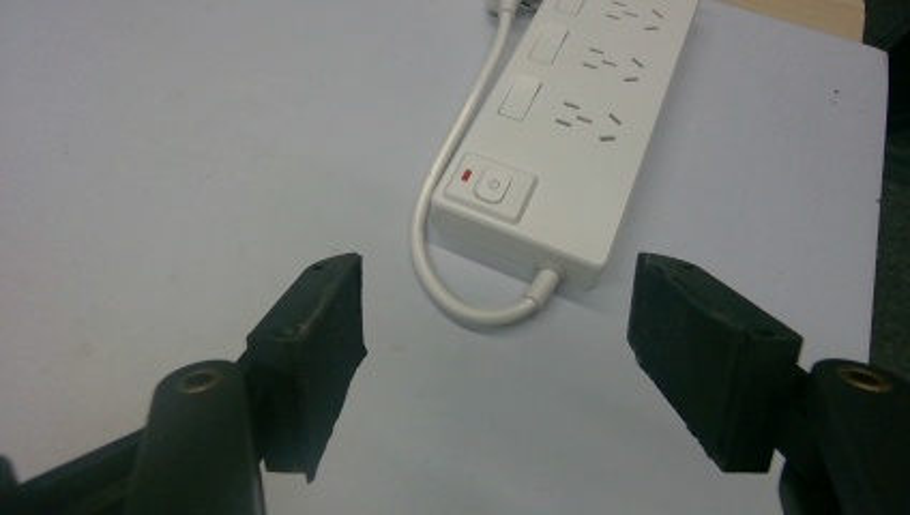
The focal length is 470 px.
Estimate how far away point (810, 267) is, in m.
0.23
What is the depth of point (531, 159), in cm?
22.6
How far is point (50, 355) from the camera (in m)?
0.21
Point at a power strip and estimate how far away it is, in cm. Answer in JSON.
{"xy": [533, 192], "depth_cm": 21.8}
